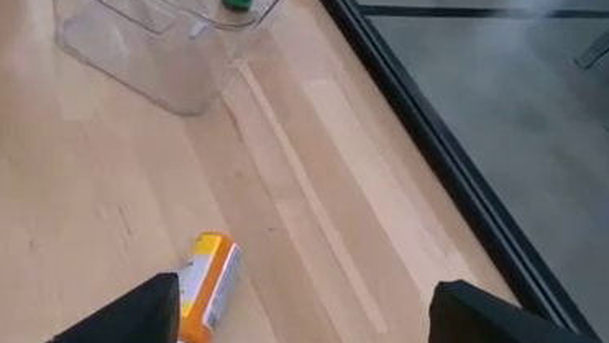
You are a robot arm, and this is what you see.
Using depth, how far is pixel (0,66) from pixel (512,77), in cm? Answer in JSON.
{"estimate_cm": 252.7}
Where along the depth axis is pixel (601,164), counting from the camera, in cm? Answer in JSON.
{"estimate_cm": 244.3}
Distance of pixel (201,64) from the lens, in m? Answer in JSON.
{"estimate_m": 0.420}
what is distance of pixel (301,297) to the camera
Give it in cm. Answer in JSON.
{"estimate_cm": 39.6}
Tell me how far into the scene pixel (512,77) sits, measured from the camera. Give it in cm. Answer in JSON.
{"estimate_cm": 260.2}
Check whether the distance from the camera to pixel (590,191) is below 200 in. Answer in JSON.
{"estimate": true}
